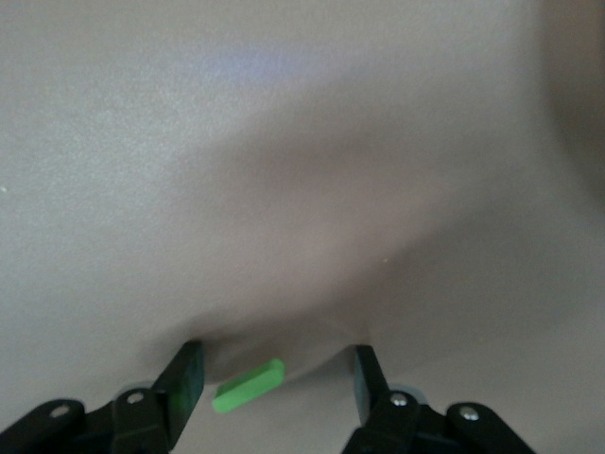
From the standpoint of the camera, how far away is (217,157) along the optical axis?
136 mm

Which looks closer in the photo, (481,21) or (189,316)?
(481,21)

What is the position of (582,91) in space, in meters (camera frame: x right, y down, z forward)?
(0.101, -0.050, 0.132)

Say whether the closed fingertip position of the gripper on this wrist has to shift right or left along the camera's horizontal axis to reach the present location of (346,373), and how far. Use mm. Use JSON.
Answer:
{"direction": "right", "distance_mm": 29}

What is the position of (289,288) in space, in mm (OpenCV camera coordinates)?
(-6, 24, 148)

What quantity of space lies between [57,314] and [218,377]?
71 millimetres

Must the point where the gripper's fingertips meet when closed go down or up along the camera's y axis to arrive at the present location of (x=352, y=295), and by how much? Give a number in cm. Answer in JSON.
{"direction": "up", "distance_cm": 3.3}

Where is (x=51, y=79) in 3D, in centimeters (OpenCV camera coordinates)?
(-9.1, -5.3, 12.9)

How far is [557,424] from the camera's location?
163mm

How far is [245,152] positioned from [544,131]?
11.2 cm

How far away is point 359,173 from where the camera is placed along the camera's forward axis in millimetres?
138

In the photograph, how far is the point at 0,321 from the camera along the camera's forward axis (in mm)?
149

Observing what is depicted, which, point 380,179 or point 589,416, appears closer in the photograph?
point 380,179

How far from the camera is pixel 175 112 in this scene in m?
0.132

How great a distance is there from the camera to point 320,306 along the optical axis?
149 mm

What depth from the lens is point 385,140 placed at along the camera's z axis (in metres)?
0.136

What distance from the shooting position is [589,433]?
0.165 metres

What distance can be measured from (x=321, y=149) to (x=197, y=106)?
48mm

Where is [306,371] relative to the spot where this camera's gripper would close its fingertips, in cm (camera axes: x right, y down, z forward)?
(1.2, 0.1, -0.8)

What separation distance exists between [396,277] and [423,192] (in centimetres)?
3.5

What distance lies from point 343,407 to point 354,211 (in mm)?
87

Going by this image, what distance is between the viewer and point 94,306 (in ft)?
0.486

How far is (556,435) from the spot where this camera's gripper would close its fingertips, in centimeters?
13.0

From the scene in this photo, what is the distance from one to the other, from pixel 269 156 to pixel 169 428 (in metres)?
0.099
